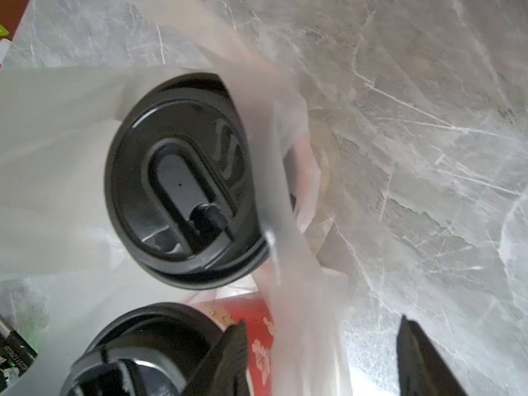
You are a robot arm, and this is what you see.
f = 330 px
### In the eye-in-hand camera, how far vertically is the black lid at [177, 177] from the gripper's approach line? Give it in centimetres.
up: 2.1 centimetres

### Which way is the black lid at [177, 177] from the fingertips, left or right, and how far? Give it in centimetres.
left: 5.6 centimetres

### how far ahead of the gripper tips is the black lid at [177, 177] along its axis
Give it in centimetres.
approx. 5.3 centimetres

